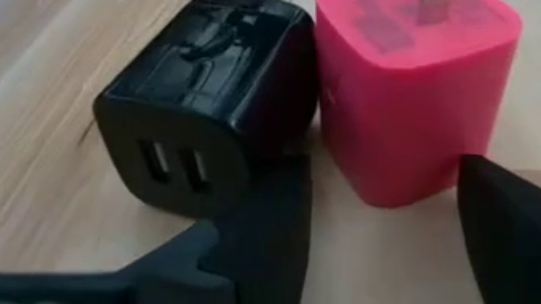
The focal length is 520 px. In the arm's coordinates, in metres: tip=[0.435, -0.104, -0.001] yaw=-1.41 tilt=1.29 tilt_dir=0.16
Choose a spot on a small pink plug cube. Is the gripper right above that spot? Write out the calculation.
Small pink plug cube: at (416, 93)
Going straight down, the gripper lands at: (388, 179)
Gap right in the image ≈ 0.002 m
Gap up in the image ≈ -0.006 m, after correcting for the viewing angle (in raw pixels, the point is above the landing spot)
Image right, in the arm's axes = (cos(yaw), sin(yaw)) = (cos(-1.41), sin(-1.41)) = (0.160, -0.987)
Image up, in the arm's axes = (-sin(yaw), cos(yaw)) = (0.987, 0.160)
Move = gap right * image right + gap up * image up = 0.002 * (0.160, -0.987) + (-0.006) * (0.987, 0.160) = (-0.006, -0.003) m
New position = tip + move = (0.435, -0.104) + (-0.006, -0.003) = (0.429, -0.107) m
Distance to move = sqrt((-0.006)^2 + (-0.003)^2) = 0.007 m
Lined up (within 0.02 m)? 0.007 < 0.02, so yes
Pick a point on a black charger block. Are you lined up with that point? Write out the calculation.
Black charger block: at (207, 104)
Going straight down, the gripper lands at: (388, 179)
Gap right in the image ≈ -0.033 m
Gap up in the image ≈ -0.009 m, after correcting for the viewing angle (in raw pixels, the point is above the landing spot)
Image right, in the arm's axes = (cos(yaw), sin(yaw)) = (cos(-1.41), sin(-1.41)) = (0.160, -0.987)
Image up, in the arm's axes = (-sin(yaw), cos(yaw)) = (0.987, 0.160)
Move = gap right * image right + gap up * image up = -0.033 * (0.160, -0.987) + (-0.009) * (0.987, 0.160) = (-0.014, 0.031) m
New position = tip + move = (0.435, -0.104) + (-0.014, 0.031) = (0.421, -0.073) m
Distance to move = sqrt((-0.014)^2 + 0.031^2) = 0.034 m
Lined up (within 0.02 m)? 0.034 >= 0.02, so no
